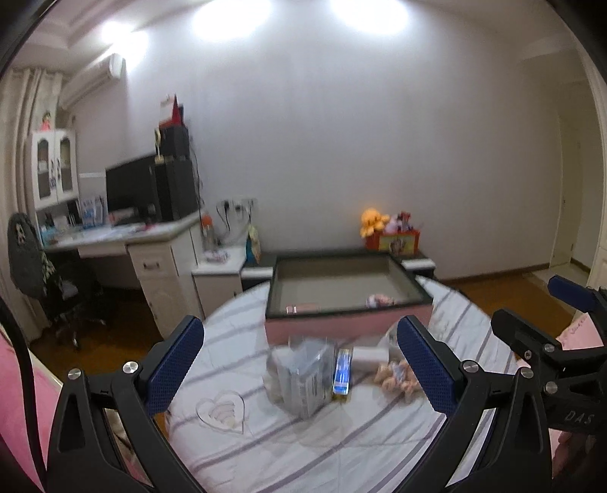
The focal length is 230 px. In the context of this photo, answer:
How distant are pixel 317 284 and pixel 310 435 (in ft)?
1.11

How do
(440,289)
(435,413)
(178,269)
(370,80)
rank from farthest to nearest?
1. (370,80)
2. (178,269)
3. (440,289)
4. (435,413)

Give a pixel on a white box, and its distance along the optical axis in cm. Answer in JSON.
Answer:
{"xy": [370, 355], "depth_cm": 26.1}

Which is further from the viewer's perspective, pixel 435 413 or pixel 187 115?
pixel 187 115

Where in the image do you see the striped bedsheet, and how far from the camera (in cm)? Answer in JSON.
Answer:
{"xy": [342, 448], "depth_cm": 17.0}

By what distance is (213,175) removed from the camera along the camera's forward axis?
140.0cm

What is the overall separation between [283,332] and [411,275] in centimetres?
25.7

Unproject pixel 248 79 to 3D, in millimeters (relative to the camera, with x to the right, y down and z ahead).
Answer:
(-319, -1099, 1186)

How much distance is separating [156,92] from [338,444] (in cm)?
199.9

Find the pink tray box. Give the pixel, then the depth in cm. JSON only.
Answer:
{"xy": [342, 300], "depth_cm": 43.8}

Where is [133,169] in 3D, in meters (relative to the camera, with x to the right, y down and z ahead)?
(-1.118, -0.546, 1.226)

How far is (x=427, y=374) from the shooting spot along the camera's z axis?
71 mm

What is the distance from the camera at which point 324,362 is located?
0.21 metres

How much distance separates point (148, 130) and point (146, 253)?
38.45 inches

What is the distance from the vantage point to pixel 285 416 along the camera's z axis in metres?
0.21

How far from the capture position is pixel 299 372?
7.57 inches

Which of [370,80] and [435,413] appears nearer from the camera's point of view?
[435,413]

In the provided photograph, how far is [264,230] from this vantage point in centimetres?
152.5

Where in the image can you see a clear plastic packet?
(304, 376)

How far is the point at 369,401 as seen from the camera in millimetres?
225

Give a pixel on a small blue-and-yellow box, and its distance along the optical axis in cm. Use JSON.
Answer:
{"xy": [342, 374], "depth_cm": 25.9}

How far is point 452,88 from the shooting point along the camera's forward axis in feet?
3.73
